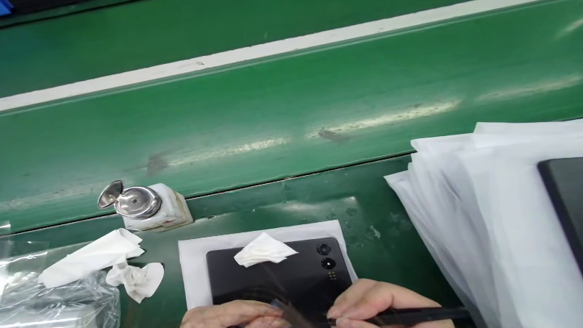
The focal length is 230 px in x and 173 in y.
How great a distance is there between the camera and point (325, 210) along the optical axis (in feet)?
1.016

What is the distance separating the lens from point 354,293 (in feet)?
0.681

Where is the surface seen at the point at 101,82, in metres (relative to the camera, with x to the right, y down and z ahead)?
(-0.338, -0.196, 0.368)

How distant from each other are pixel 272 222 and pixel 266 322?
0.134 metres

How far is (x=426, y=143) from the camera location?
0.313 m

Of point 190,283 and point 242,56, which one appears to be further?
point 242,56

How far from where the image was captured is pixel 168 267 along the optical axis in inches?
9.60

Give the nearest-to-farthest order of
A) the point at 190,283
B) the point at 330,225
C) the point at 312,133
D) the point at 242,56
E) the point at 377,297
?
the point at 377,297, the point at 190,283, the point at 330,225, the point at 312,133, the point at 242,56

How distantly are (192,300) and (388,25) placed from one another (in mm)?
656

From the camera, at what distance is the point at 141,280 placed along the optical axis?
21.8cm

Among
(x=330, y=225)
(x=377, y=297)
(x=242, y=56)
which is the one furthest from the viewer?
(x=242, y=56)

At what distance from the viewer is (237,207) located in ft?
0.947

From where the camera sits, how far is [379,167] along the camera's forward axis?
349 millimetres

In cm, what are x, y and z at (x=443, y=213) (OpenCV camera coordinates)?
(15.1, 7.0, 28.6)

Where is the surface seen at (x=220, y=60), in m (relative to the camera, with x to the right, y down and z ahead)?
(-0.130, -0.243, 0.427)

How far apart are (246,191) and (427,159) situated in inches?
8.19

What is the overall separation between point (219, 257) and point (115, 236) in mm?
141

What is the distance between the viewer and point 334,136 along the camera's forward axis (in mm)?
375

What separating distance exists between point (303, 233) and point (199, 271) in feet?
0.452

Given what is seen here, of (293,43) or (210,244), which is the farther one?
(293,43)

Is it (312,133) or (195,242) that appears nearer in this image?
(195,242)

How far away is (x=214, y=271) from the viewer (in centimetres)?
23.9

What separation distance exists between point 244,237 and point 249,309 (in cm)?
9.5
